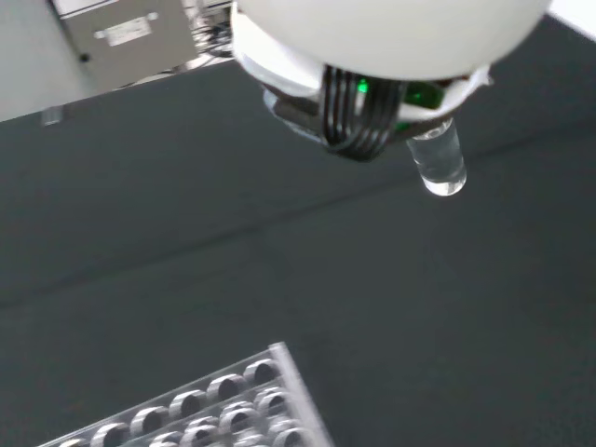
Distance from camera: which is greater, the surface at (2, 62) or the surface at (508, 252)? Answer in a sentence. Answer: My answer is the surface at (2, 62).
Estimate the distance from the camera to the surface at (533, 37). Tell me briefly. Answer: Roughly 744 mm.
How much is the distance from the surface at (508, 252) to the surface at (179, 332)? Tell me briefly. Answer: Just about 287 mm.
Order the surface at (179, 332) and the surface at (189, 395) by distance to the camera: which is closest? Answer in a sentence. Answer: The surface at (189, 395) is nearer.
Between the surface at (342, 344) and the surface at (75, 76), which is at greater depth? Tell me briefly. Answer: The surface at (75, 76), by depth.
